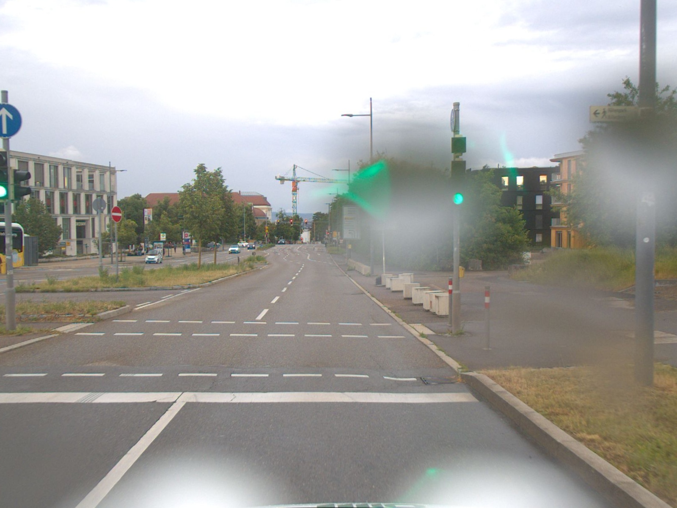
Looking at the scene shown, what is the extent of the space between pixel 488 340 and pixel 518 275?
83.3ft

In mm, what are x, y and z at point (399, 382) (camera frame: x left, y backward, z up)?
(-751, -8387, -1498)

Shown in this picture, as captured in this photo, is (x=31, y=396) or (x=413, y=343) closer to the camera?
(x=31, y=396)

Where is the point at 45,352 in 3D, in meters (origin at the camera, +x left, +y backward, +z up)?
(4.35, -10.13, -1.39)

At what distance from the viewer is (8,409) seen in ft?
22.0

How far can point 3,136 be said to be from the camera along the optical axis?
12073 millimetres

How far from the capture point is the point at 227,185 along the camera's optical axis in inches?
2030

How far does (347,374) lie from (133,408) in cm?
296

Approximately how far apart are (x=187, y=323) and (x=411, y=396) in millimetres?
8181

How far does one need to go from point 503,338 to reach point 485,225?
1340 inches

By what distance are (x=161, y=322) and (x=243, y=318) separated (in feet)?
6.49

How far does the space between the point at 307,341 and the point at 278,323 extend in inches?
130

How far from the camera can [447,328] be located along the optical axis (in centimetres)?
1404

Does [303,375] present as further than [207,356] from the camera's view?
No

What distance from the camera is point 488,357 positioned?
395 inches

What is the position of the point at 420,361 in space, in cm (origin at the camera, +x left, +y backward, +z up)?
(-119, -991, -149)

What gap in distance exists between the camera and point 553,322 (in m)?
14.1

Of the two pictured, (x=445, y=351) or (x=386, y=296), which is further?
(x=386, y=296)

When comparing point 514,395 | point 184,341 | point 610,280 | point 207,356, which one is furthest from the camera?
point 610,280

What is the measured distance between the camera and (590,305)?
59.2 feet

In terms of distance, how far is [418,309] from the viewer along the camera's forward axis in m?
19.1

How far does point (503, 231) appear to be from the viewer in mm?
45772

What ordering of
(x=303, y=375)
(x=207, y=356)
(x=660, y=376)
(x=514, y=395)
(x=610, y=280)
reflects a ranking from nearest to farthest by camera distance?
(x=514, y=395) < (x=660, y=376) < (x=303, y=375) < (x=207, y=356) < (x=610, y=280)
